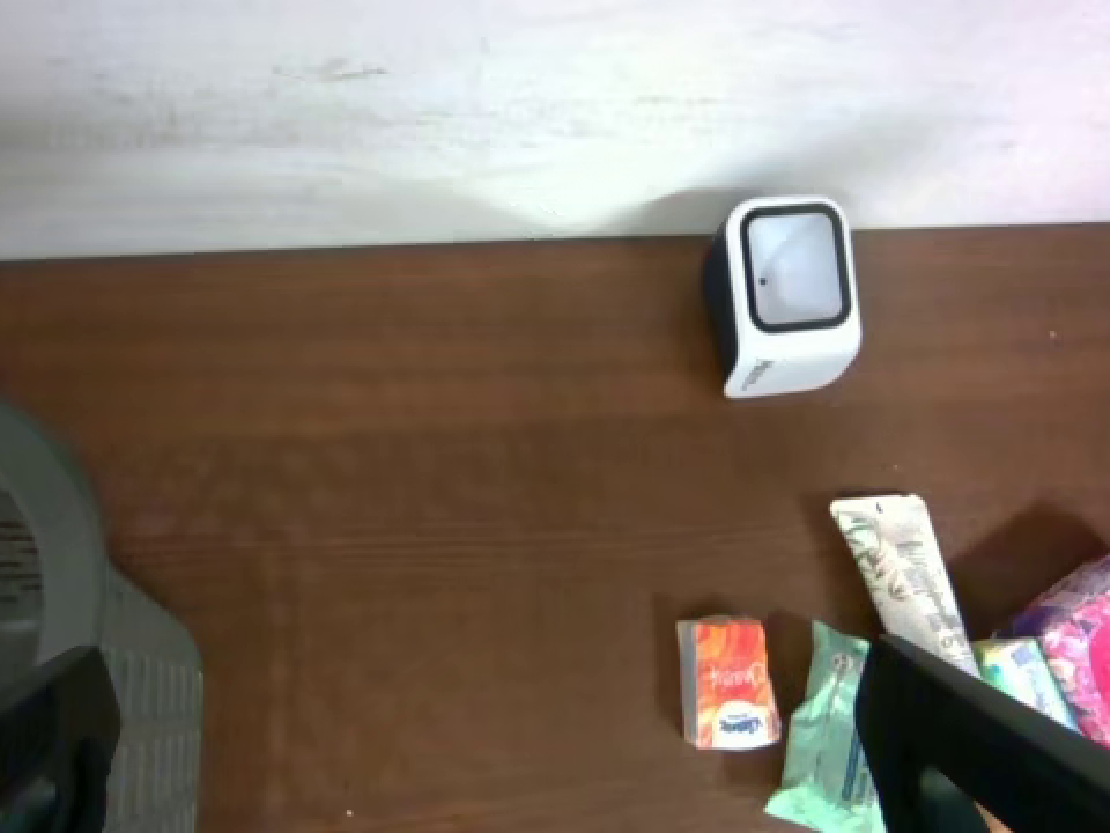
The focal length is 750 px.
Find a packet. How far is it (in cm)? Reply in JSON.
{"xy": [729, 706], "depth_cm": 46.0}
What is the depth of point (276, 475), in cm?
52.4
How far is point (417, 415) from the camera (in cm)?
54.5
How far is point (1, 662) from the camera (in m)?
0.445
